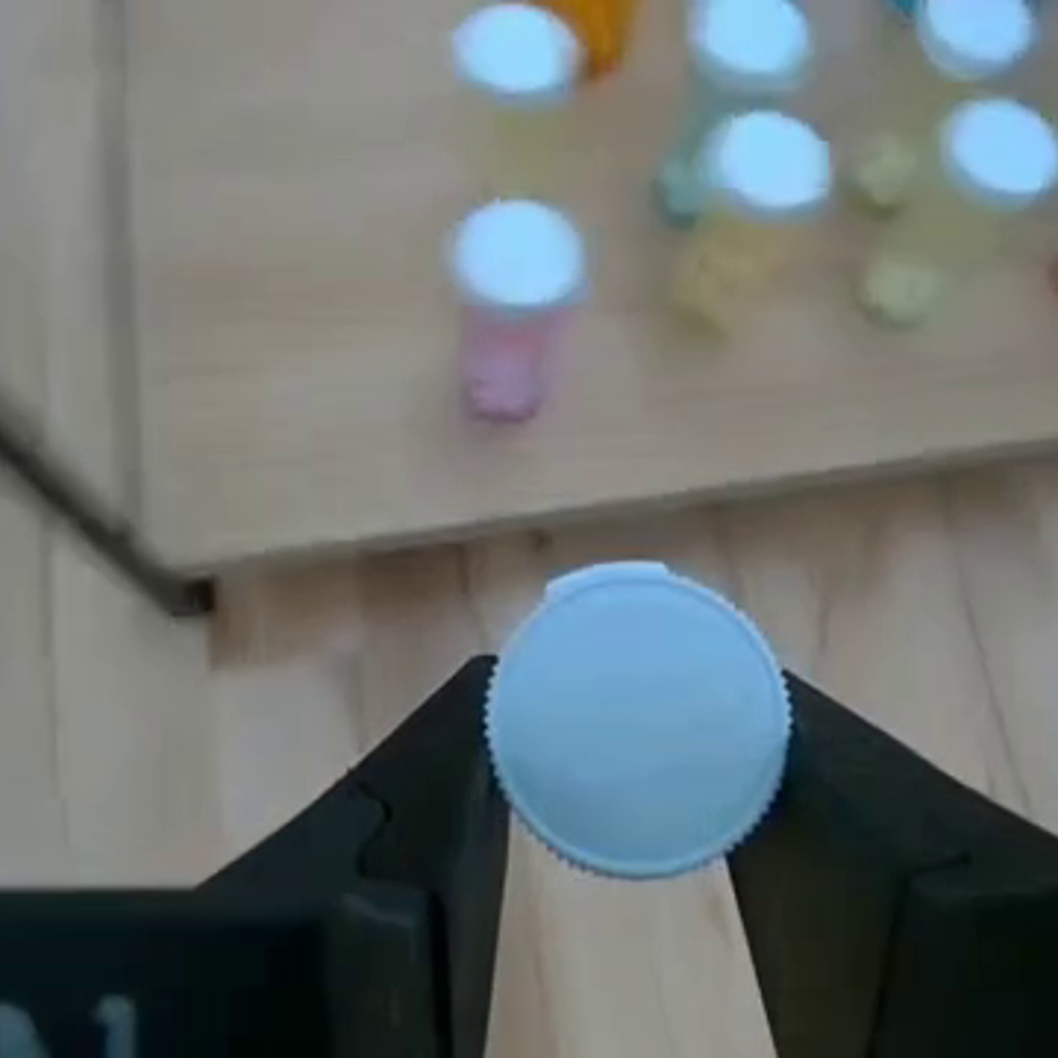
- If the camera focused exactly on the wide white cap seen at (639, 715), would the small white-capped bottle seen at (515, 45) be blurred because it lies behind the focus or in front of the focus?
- behind the focus
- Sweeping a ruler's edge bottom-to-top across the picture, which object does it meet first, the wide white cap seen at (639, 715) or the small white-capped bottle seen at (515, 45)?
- the wide white cap
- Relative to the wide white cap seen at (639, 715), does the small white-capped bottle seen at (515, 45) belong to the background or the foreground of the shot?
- the background
